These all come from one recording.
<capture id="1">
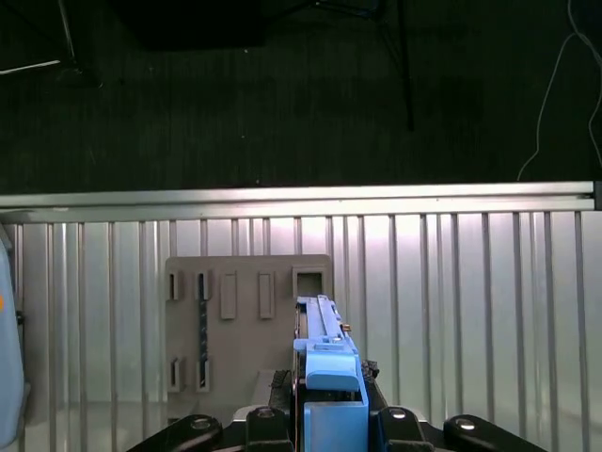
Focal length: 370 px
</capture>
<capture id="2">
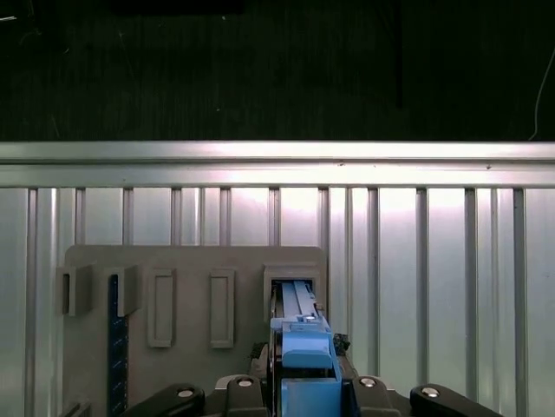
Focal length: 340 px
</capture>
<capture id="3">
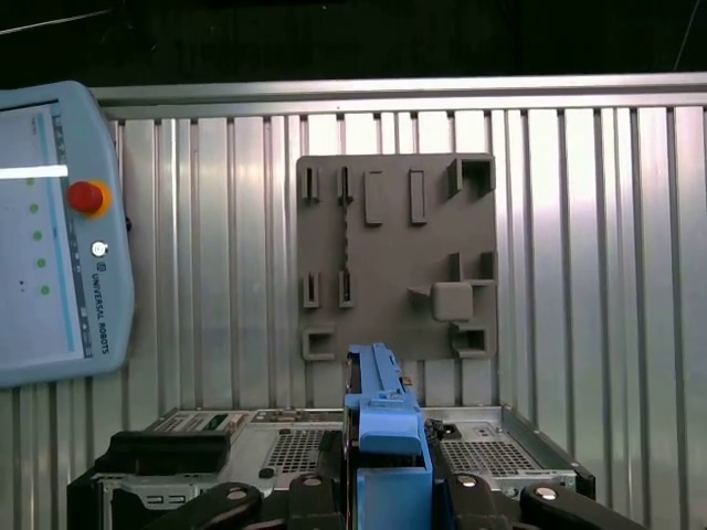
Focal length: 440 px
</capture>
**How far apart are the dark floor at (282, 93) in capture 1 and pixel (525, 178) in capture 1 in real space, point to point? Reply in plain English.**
Roughly 0.90 metres.

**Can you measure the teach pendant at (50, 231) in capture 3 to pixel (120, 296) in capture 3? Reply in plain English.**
Approximately 0.10 metres.

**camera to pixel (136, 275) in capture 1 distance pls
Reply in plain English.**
Close to 0.47 metres.

